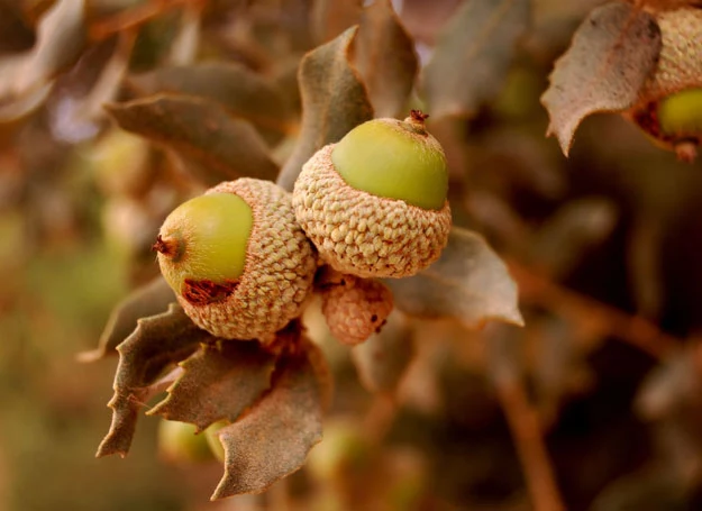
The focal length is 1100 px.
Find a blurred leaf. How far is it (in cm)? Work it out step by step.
Pixel: (199, 135)
Opposite edges: (114, 103), (275, 169)
Size in pixels = sqrt((275 - 114)^2 + (169 - 103)^2) = 174 px
Physical size: about 2.4 cm
Depth = focal length * physical size / size in pixels = 1100 * 2.4 / 174 = 15.2 cm
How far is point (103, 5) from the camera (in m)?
0.20
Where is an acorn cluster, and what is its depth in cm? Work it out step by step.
Pixel: (311, 237)
Opposite edges: (176, 293), (446, 179)
Size in pixels = sqrt((446 - 176)^2 + (293 - 179)^2) = 293 px
Physical size: about 3.4 cm
Depth = focal length * physical size / size in pixels = 1100 * 3.4 / 293 = 12.8 cm
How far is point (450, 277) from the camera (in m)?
0.15
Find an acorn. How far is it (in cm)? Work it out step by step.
Pixel: (376, 199)
Opposite edges: (337, 270), (424, 115)
Size in pixels = sqrt((424 - 337)^2 + (270 - 115)^2) = 178 px
Physical size: about 2.0 cm
Depth = focal length * physical size / size in pixels = 1100 * 2.0 / 178 = 12.4 cm
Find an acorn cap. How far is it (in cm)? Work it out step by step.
Pixel: (262, 270)
Opposite edges: (243, 338), (283, 190)
Size in pixels = sqrt((283 - 243)^2 + (338 - 190)^2) = 153 px
Physical size: about 1.8 cm
Depth = focal length * physical size / size in pixels = 1100 * 1.8 / 153 = 12.9 cm
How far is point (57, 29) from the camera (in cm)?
17.2
